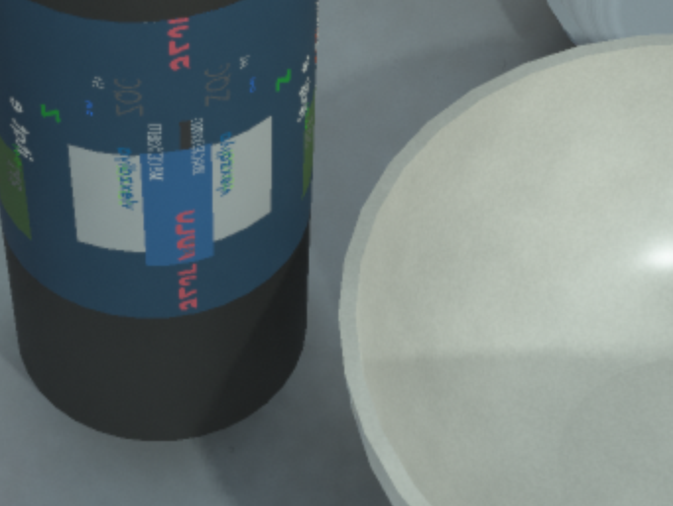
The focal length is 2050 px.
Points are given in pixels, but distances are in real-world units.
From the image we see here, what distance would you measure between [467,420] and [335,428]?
28mm

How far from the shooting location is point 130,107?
332 mm

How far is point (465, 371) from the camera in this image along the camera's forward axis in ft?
1.325

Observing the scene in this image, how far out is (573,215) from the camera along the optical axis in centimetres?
42.0

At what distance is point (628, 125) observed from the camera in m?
0.417

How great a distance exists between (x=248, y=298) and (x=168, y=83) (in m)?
0.064

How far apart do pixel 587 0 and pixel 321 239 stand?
0.092m

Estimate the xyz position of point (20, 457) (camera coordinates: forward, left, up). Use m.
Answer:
(0.403, 0.062, -0.040)

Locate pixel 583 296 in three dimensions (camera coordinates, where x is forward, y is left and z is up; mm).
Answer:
(421, -50, -9)

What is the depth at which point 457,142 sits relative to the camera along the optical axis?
39.7cm

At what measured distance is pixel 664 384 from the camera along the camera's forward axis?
1.360 feet

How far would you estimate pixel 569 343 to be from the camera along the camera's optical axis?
0.418m

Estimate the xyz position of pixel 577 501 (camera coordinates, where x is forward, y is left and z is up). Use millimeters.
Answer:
(396, -46, -47)

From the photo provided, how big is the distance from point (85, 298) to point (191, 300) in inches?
0.77

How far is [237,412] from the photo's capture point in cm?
40.7

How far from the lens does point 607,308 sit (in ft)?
1.386
